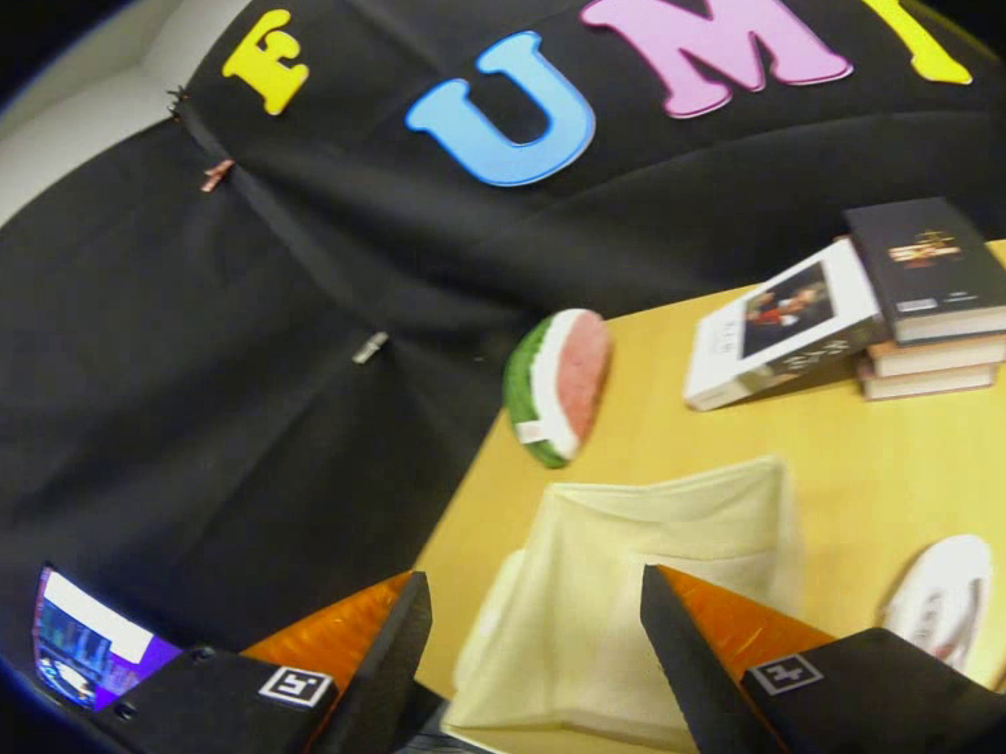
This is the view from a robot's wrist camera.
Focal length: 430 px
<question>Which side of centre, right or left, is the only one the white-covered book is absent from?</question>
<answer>left</answer>
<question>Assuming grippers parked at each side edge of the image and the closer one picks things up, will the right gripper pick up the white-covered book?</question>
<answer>yes</answer>
